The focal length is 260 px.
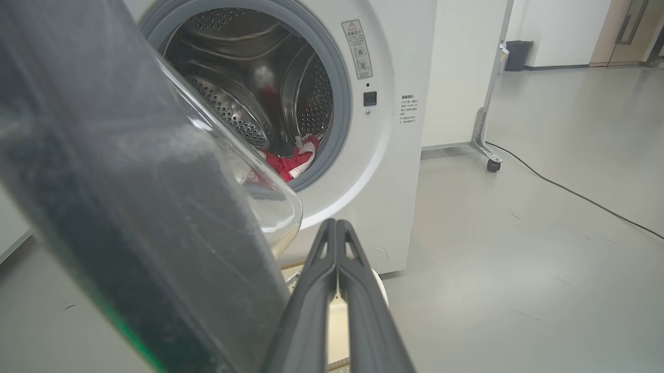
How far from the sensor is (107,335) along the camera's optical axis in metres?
0.567

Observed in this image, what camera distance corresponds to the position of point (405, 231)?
0.536 metres

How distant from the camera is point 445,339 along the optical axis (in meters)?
0.497

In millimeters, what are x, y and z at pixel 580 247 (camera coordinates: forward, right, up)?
(668, 685, -177)

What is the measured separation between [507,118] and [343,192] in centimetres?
150.0

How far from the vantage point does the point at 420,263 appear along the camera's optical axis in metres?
0.662

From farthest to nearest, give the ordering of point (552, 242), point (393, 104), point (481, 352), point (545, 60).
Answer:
point (545, 60)
point (552, 242)
point (481, 352)
point (393, 104)

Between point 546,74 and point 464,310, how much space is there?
2934 millimetres

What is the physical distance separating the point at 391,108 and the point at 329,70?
10.7 centimetres

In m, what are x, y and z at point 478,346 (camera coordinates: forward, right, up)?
(0.481, 0.285, -0.317)

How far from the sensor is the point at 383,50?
1.129 ft

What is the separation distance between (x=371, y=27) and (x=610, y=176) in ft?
3.939

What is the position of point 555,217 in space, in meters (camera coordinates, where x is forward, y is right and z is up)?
(0.771, 0.704, -0.110)

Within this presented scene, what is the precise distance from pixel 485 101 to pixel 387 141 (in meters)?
0.847

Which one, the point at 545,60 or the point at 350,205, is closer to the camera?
the point at 350,205

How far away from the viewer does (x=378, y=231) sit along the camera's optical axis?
522 millimetres

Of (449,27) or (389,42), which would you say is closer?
(389,42)

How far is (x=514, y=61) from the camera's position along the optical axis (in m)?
2.526

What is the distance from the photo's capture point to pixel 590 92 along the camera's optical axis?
1.839 metres

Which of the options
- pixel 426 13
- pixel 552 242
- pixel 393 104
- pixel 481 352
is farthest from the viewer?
pixel 552 242

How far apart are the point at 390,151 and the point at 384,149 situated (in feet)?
0.037

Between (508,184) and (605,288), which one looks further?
(508,184)

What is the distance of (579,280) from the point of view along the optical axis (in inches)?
22.99
